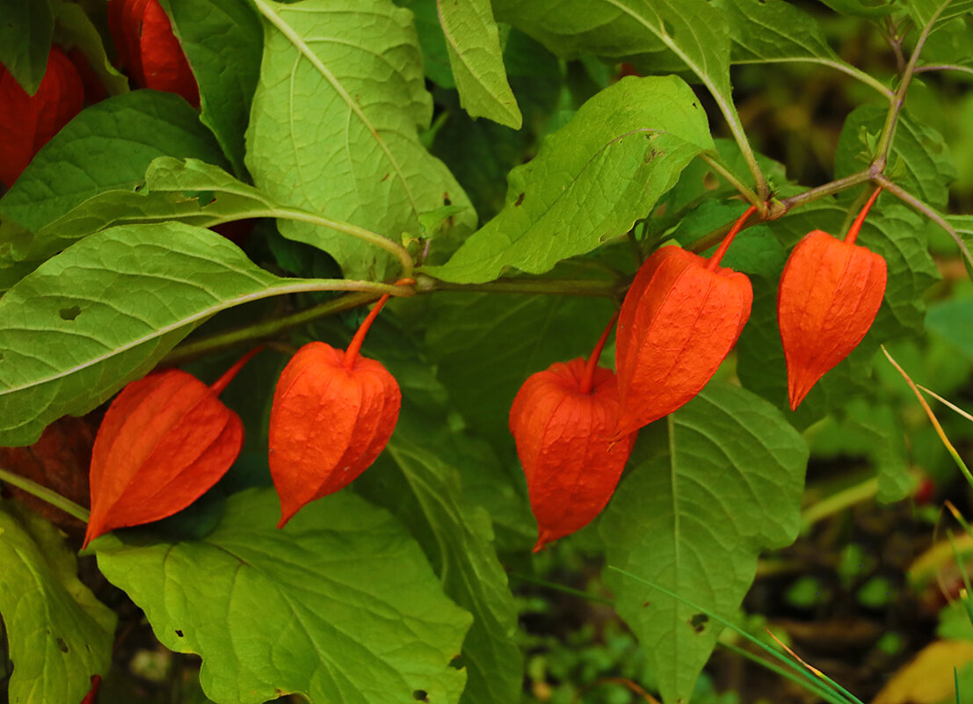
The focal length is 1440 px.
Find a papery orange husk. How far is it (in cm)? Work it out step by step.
Pixel: (162, 448)
Edges: (83, 546), (255, 349)
Apparent span = √((255 − 83)² + (546 − 349)²) = 262 px
Real span ≈ 7.1 cm
Depth = focal length × real span ÷ apparent span = 1440 × 7.1 ÷ 262 = 39.0 cm
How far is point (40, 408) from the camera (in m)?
0.365
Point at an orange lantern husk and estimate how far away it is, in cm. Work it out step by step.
Pixel: (330, 419)
Edges: (279, 526), (402, 279)
Apparent span = √((402 − 279)² + (526 − 279)²) = 276 px
Real span ≈ 7.0 cm
Depth = focal length × real span ÷ apparent span = 1440 × 7.0 ÷ 276 = 36.5 cm
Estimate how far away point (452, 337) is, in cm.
46.9
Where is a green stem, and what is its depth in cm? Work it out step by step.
Pixel: (526, 286)
Edges: (416, 284), (624, 288)
Apparent span = √((624 − 416)² + (288 − 284)²) = 208 px
Real span ≈ 5.7 cm
Depth = focal length × real span ÷ apparent span = 1440 × 5.7 ÷ 208 = 39.5 cm
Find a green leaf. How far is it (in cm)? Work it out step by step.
Pixel: (588, 179)
Edges: (447, 280), (694, 95)
Apparent span = √((694 − 447)² + (280 − 95)²) = 309 px
Real span ≈ 7.6 cm
Depth = focal length × real span ÷ apparent span = 1440 × 7.6 ÷ 309 = 35.4 cm
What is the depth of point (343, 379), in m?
0.365
